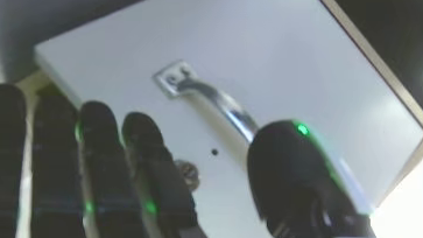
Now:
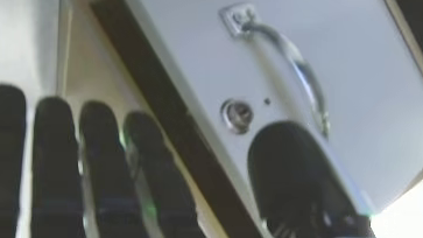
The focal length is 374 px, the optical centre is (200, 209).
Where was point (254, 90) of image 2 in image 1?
[199, 144]
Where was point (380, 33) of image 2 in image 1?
[332, 44]
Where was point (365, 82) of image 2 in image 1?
[323, 98]
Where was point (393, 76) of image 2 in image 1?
[353, 84]
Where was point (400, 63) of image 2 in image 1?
[359, 69]
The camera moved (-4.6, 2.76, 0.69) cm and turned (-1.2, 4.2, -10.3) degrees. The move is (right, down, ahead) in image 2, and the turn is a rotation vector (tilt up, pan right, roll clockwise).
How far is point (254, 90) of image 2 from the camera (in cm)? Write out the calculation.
Same point in image 1: (199, 144)
Lens distortion: small
Without the rotation = (199, 144) rotated by (1.2, -4.2, 10.3) degrees = (184, 134)
Parallax in x = 184 - 254 = -70 px
Pixels from centre = 184 - 200 = -16 px
Depth = (focal length × move right - pixels from centre × move ahead) / parallax = (374 × (-4.6) - (-16) × 0.69) / (-70) = (-1720.4 - (-11.04)) / (-70) = -1709.36 / (-70) = 24.4 cm
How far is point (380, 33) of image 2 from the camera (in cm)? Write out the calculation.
Same point in image 1: (332, 44)
Lens distortion: too large to triangulate
Depth by eye ≈ 35.1 cm
